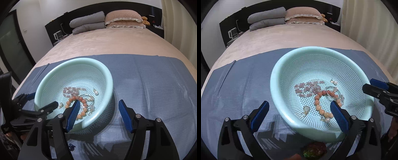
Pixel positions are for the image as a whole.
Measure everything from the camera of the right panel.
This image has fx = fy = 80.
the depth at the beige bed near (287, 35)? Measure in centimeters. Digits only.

46.3

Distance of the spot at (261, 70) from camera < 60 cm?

yes

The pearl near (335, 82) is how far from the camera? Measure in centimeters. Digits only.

20.4

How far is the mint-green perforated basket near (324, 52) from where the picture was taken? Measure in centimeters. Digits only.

18.4

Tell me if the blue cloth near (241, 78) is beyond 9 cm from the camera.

yes

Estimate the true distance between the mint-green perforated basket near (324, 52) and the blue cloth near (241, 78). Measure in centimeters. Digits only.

27.4

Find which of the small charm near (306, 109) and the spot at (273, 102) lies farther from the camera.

small charm near (306, 109)

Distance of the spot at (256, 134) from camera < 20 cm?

yes

